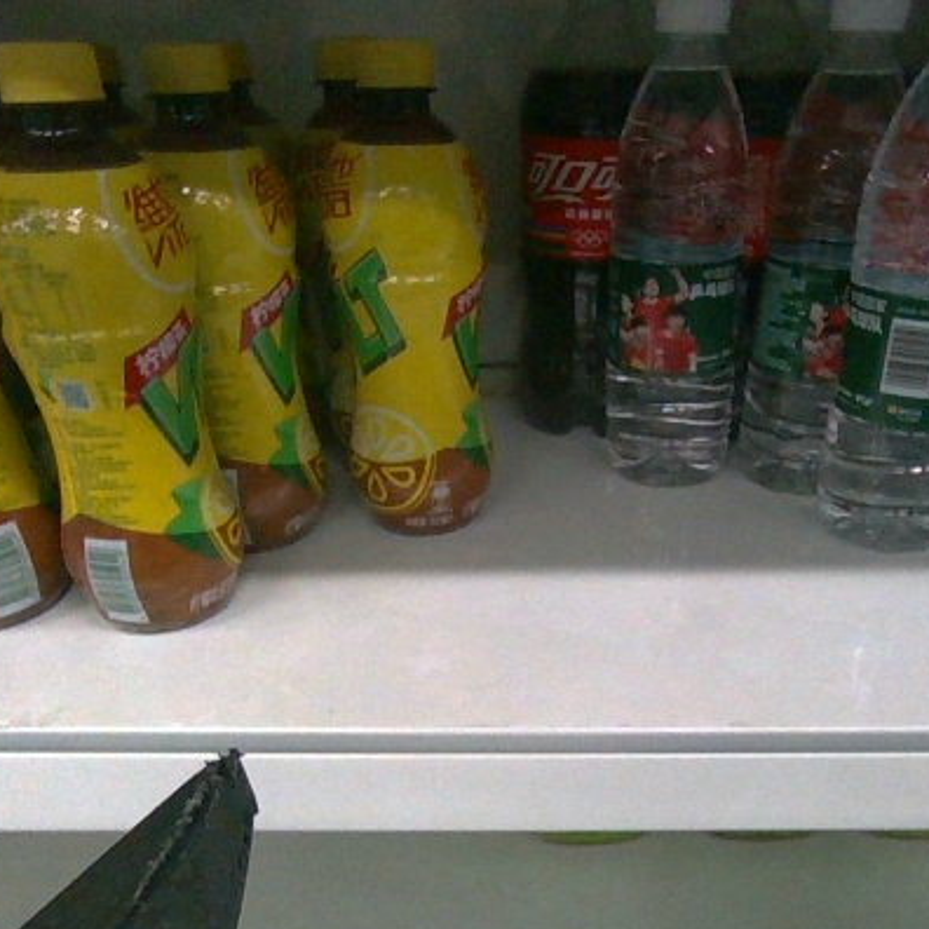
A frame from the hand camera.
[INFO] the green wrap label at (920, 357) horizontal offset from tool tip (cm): 14.3 right
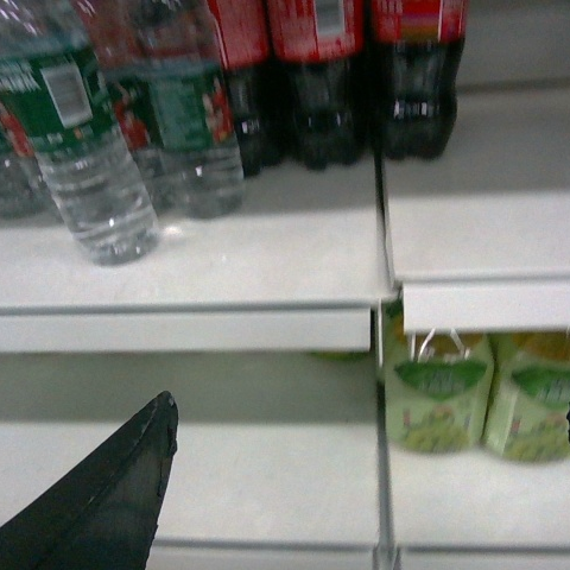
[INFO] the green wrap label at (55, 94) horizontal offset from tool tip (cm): 17.3 left
